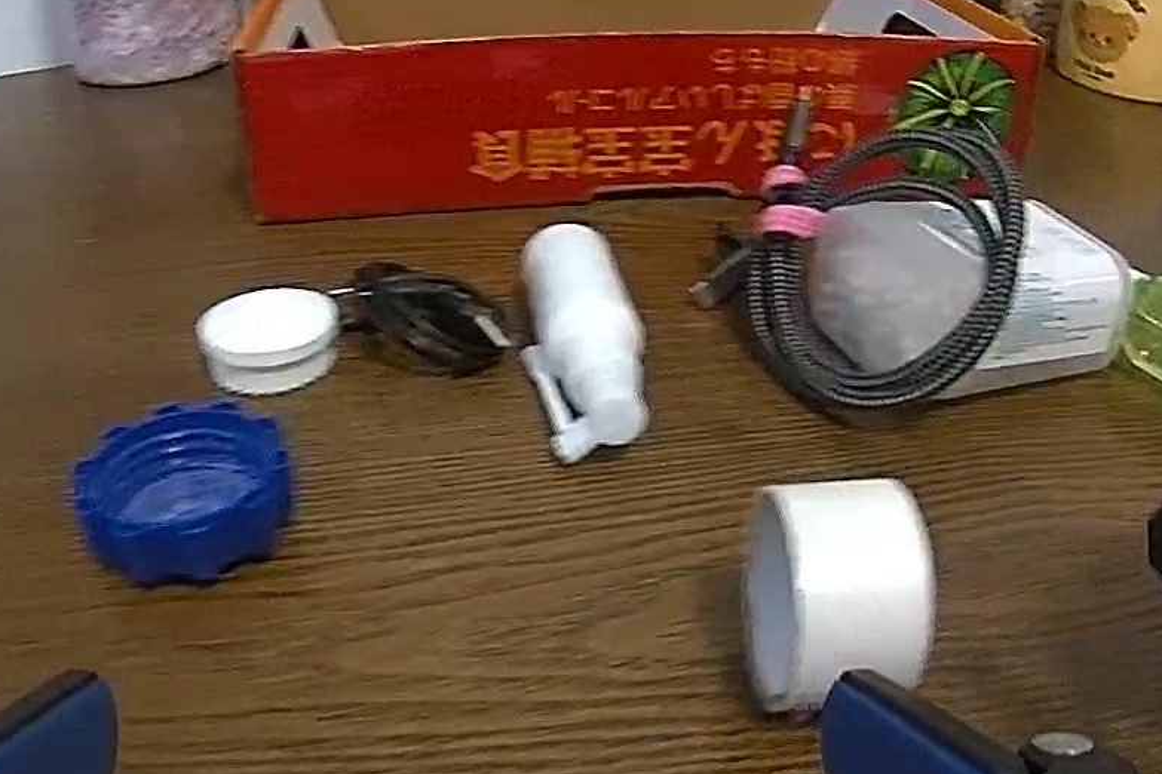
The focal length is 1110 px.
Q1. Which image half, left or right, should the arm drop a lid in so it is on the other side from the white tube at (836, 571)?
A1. Left.

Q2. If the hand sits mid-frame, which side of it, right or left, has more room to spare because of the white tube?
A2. Left.

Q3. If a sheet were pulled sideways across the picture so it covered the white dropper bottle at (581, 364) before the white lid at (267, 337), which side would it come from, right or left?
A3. Right.

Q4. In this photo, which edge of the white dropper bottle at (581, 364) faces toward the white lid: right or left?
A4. Left.

